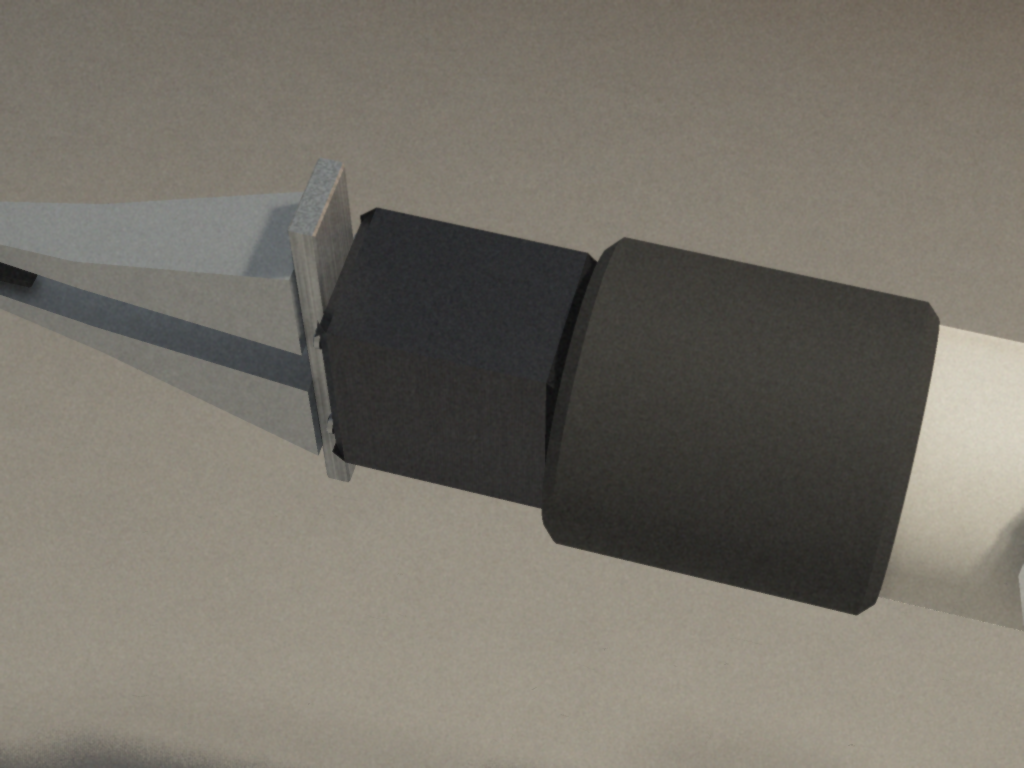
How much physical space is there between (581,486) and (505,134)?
133.3cm

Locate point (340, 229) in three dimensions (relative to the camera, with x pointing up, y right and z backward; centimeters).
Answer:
(3.3, -3.6, -41.7)

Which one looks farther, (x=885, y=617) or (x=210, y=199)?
(x=885, y=617)

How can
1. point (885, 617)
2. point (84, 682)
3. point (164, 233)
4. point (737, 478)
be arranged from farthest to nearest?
point (885, 617), point (84, 682), point (164, 233), point (737, 478)

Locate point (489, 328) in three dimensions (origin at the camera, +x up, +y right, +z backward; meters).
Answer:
(0.012, -0.005, -0.413)

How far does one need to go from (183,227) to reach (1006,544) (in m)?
0.186

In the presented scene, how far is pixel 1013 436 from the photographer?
0.394 m

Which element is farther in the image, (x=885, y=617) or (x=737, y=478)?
(x=885, y=617)

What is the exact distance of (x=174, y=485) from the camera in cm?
92.6

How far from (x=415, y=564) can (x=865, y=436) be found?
0.477 m

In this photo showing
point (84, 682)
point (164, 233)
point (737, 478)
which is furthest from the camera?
point (84, 682)

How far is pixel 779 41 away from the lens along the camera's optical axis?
2.270m

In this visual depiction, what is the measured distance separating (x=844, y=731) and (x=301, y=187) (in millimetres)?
873

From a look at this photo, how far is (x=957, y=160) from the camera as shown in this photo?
1683 millimetres

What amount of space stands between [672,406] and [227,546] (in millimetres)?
494

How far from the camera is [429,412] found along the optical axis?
42.7cm

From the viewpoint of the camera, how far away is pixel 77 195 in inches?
57.20

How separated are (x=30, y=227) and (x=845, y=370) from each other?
0.183 m

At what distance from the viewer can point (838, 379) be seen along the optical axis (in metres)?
0.395

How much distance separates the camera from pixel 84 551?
33.49 inches

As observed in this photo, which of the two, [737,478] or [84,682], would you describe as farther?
[84,682]

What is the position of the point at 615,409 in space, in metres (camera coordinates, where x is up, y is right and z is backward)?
(-0.005, 0.021, -0.399)

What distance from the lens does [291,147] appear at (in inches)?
64.40
